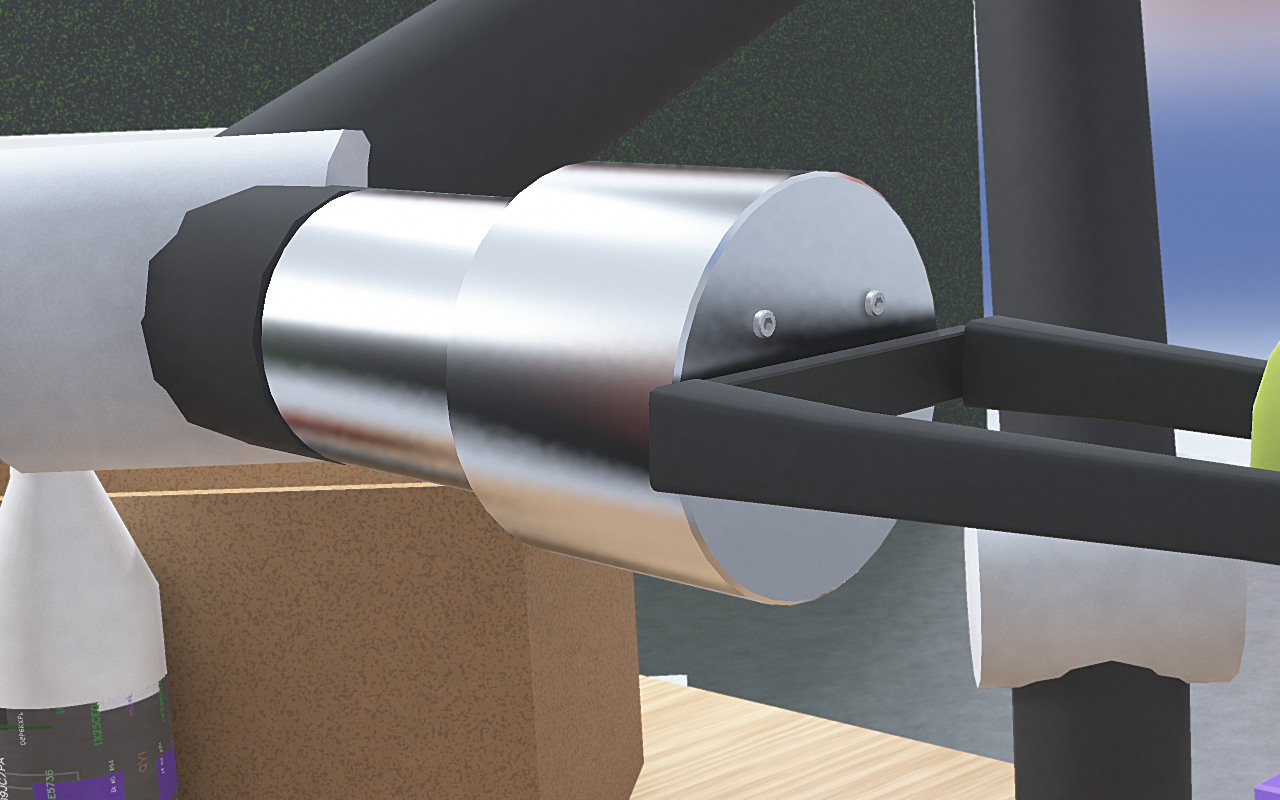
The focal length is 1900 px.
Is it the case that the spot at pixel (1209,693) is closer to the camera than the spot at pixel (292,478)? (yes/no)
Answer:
no
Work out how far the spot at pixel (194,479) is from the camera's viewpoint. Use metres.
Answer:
roughly 1.112 metres
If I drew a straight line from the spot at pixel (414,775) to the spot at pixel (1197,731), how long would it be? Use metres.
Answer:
roughly 2.835 metres
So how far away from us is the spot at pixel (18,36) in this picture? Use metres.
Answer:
roughly 3.711 metres
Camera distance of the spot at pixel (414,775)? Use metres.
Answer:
roughly 0.810 metres
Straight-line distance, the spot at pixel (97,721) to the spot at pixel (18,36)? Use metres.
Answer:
roughly 3.233 metres
